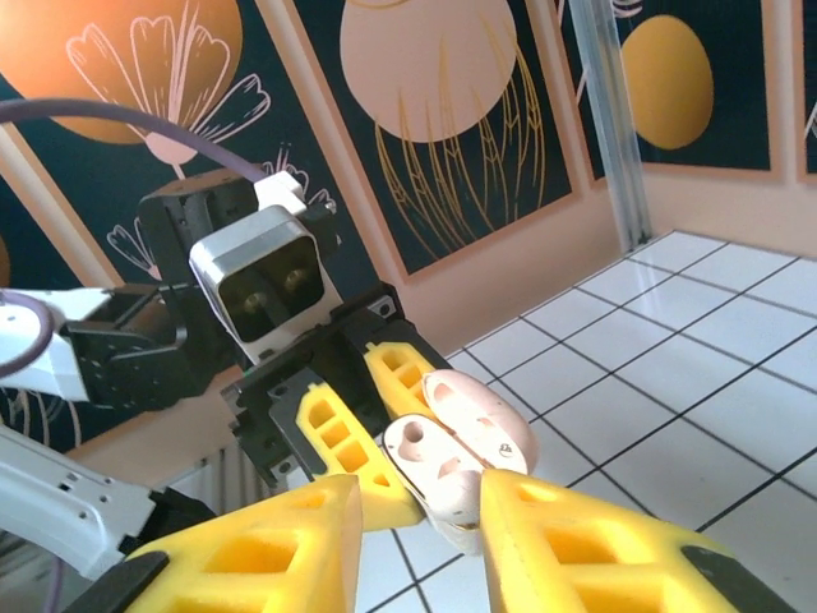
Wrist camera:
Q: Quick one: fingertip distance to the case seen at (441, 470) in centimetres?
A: 8.1cm
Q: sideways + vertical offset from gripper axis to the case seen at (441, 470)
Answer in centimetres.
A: right by 0.9cm and down by 5.2cm
